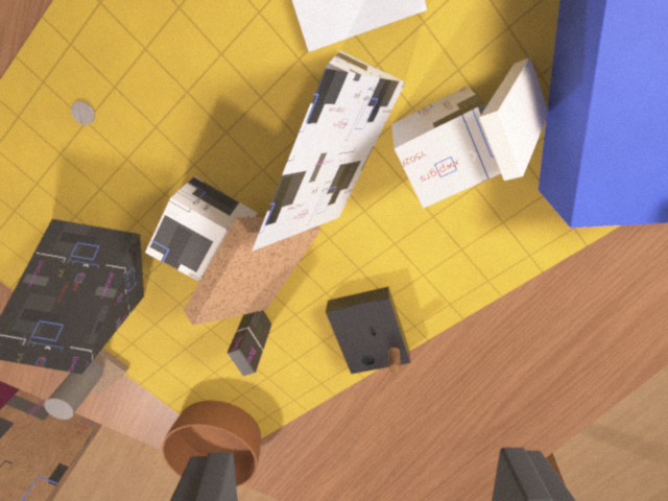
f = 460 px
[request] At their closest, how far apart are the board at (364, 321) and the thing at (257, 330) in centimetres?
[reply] 6.2 centimetres
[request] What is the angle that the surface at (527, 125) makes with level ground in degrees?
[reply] 63°
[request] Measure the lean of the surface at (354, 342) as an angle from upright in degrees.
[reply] 90°
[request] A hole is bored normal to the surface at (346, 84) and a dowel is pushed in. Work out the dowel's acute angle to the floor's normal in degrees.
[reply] 63°
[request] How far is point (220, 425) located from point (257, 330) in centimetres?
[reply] 13.5 centimetres
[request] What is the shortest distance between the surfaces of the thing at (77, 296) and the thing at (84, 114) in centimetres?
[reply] 9.4 centimetres
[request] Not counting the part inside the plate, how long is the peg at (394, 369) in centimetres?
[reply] 2.3 centimetres
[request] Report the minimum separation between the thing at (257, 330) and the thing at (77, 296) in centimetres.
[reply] 10.3 centimetres
